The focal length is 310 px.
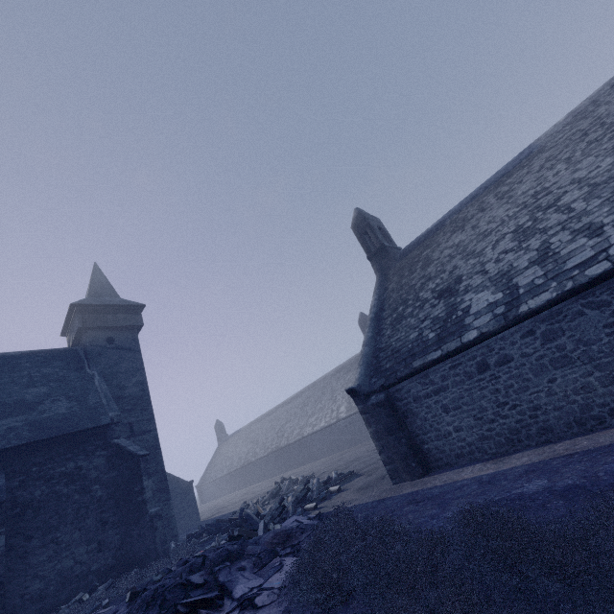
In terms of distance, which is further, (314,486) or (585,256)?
(314,486)

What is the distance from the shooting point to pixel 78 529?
13109mm

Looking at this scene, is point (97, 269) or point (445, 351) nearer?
point (445, 351)

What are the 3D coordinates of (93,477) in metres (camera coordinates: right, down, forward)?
(-9.95, 7.94, 14.31)

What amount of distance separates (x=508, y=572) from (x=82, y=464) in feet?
57.0

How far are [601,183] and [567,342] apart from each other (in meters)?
4.63

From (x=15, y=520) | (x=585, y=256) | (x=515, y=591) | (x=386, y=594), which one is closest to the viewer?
(x=515, y=591)

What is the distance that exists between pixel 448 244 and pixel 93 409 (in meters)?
19.2

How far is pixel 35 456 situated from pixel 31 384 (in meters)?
4.68

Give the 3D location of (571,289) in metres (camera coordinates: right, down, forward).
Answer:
(5.94, -0.40, 6.90)

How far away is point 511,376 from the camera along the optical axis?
25.8ft

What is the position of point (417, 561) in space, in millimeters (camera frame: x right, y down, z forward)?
(1455, 3345, 4031)

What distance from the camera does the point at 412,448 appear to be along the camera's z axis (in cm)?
950

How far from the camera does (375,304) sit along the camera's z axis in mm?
14594

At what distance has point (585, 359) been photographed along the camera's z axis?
6887 mm

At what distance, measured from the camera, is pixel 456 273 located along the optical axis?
36.2 feet

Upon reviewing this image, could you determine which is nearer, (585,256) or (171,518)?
(585,256)

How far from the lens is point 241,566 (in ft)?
23.1

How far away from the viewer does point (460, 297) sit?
9930mm

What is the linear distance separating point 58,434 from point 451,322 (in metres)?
17.3

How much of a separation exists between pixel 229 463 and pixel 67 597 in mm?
40485

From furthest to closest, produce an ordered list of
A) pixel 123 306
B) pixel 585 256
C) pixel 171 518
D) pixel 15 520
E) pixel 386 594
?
pixel 123 306, pixel 171 518, pixel 15 520, pixel 585 256, pixel 386 594

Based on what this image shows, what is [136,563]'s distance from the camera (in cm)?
1330
